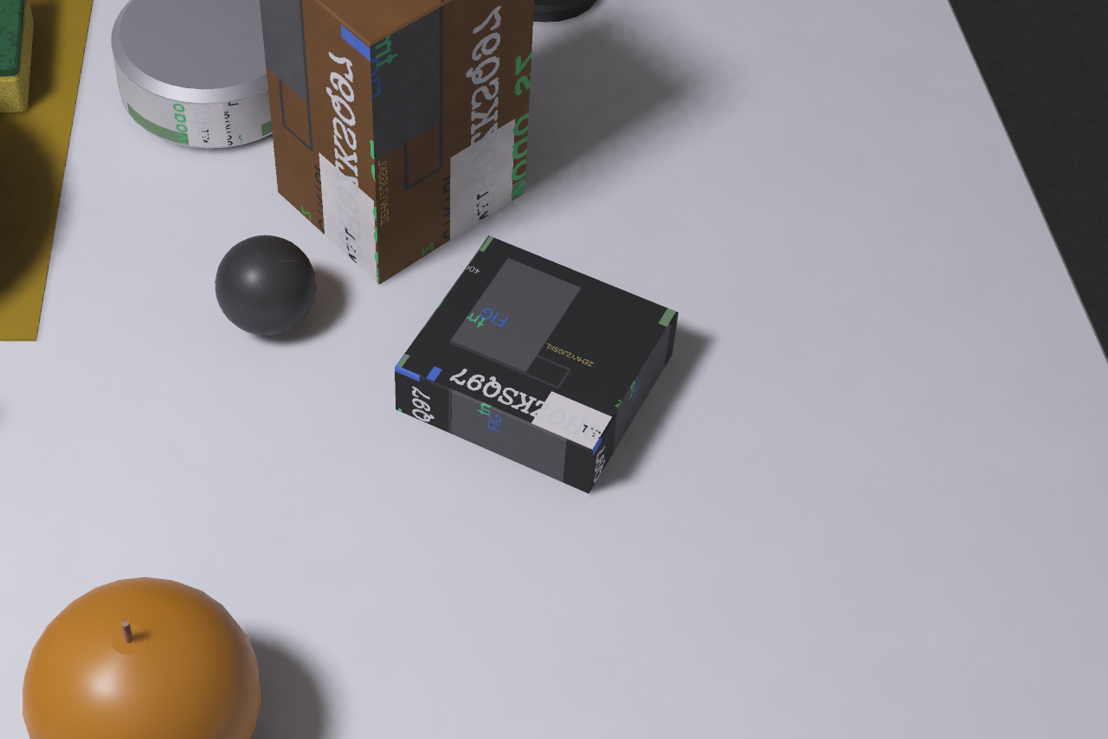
Operator: In three-dimensional space, how far apart are the can located at (194, 70) and the ball located at (265, 285)? Report lengths in centimeters.
Robot: 12.5 centimeters
Operator: i need the depth for pixel (221, 138)
Report lengths in centimeters.
Robot: 83.0 centimeters
Operator: Estimate how far from the lens pixel (348, 154) is. Report lengths in centimeters.
Robot: 75.3 centimeters
Operator: distance from camera to the can located at (194, 70)? Report lengths in centimeters.
Robot: 82.0 centimeters
Operator: From the camera's point of view, is the box located at (536, 363) more than 50 centimeters away?
Robot: yes
